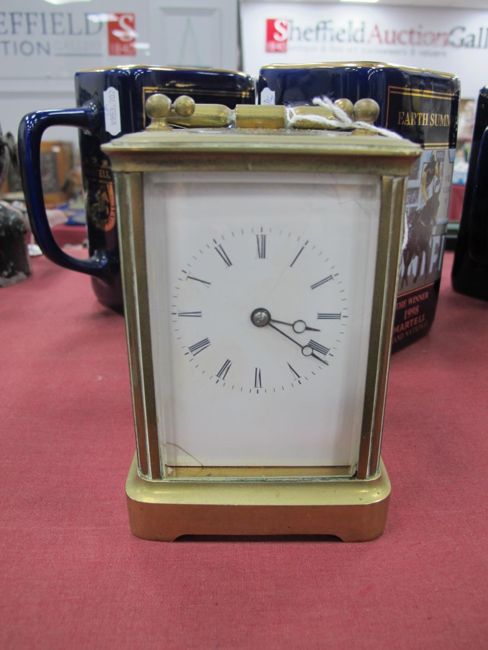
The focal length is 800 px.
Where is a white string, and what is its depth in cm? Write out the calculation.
Position in the image: (336, 120)
Opposite edges: (286, 110), (401, 136)
Apparent span = √((401 − 286)² + (136 − 110)²) = 118 px
Physical span ≈ 3.1 cm
Distance = focal length × physical span ÷ apparent span = 800 × 3.1 ÷ 118 = 21.0 cm
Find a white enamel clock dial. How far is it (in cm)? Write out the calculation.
Position in the image: (262, 315)
Opposite edges: (259, 466), (262, 175)
Apparent span = √((262 − 259)² + (466 − 175)²) = 291 px
Physical span ≈ 7.7 cm
Distance = focal length × physical span ÷ apparent span = 800 × 7.7 ÷ 291 = 21.2 cm
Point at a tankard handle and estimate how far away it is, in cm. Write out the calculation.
Position in the image: (35, 185)
Opposite edges: (42, 110), (66, 268)
Apparent span = √((66 − 42)² + (268 − 110)²) = 160 px
Physical span ≈ 6.1 cm
Distance = focal length × physical span ÷ apparent span = 800 × 6.1 ÷ 160 = 30.5 cm
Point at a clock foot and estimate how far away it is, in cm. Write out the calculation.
Position in the image: (258, 508)
Opposite edges: (127, 508), (387, 508)
Apparent span = 387 − 127 = 260 px
Physical span ≈ 7.1 cm
Distance = focal length × physical span ÷ apparent span = 800 × 7.1 ÷ 260 = 21.8 cm
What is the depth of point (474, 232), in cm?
38.3
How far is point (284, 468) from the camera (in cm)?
22.4
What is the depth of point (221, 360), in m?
0.21
